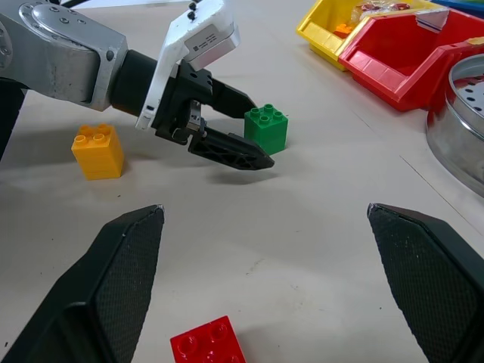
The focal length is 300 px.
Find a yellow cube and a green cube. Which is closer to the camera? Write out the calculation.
Yellow cube: pixel (96, 149), depth ≈ 24.0 cm
Green cube: pixel (266, 124), depth ≈ 27.3 cm
Comparison: 24.0 < 27.3
Closer to the camera: yellow cube
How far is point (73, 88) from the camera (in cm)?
21.1
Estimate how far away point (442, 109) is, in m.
0.305
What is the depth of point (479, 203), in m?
0.258
